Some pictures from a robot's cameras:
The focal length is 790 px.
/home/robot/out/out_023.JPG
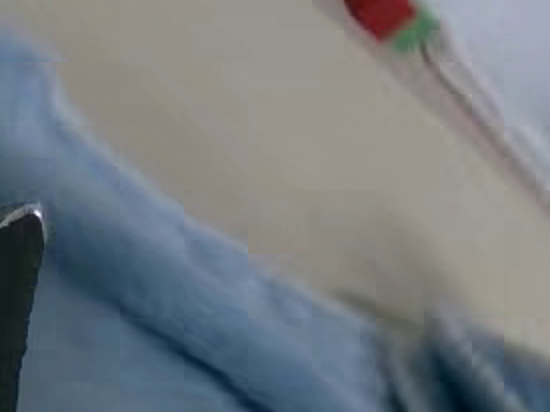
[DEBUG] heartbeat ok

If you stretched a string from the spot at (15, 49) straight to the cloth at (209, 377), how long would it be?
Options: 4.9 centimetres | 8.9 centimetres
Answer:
8.9 centimetres
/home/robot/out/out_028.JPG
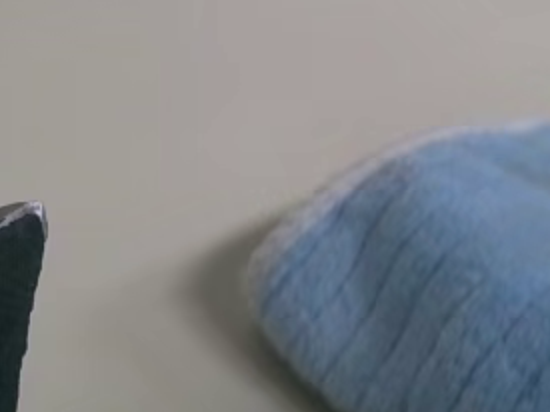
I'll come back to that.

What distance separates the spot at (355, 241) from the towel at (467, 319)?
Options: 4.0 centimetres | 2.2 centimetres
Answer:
4.0 centimetres
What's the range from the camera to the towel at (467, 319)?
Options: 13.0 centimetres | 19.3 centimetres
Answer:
19.3 centimetres
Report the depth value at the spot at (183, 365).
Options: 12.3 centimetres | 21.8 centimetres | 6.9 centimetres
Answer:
21.8 centimetres
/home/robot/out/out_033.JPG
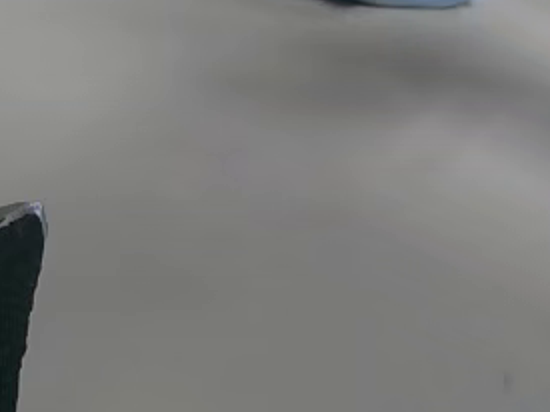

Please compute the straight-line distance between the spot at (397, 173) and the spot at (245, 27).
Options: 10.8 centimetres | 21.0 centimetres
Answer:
10.8 centimetres
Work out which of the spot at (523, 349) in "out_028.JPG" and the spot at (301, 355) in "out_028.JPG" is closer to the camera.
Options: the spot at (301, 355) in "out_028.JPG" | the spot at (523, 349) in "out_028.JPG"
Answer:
the spot at (523, 349) in "out_028.JPG"
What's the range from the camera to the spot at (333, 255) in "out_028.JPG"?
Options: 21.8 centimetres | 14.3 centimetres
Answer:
21.8 centimetres
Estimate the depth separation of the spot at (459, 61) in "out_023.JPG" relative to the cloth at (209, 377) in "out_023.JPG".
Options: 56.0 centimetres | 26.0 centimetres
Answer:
56.0 centimetres
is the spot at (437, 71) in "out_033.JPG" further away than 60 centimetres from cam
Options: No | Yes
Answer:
No
